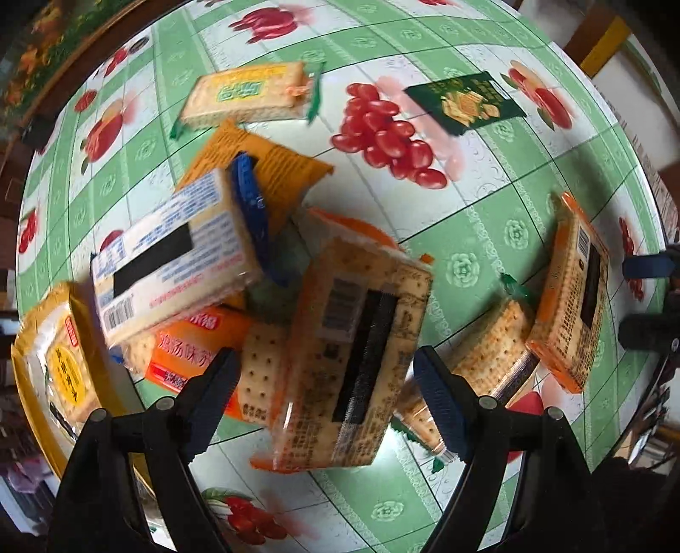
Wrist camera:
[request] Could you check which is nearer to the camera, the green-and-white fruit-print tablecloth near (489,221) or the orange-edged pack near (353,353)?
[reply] The orange-edged pack
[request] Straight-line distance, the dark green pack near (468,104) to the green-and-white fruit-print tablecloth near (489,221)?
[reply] ~0.084 m
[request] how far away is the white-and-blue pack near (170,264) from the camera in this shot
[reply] ~0.101 m
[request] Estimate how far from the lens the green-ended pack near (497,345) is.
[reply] ~0.109 m
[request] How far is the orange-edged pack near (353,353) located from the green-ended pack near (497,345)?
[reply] ~0.076 m
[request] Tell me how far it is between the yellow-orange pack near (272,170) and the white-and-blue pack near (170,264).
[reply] ~0.067 m
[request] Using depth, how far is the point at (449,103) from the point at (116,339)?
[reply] ~0.245 m
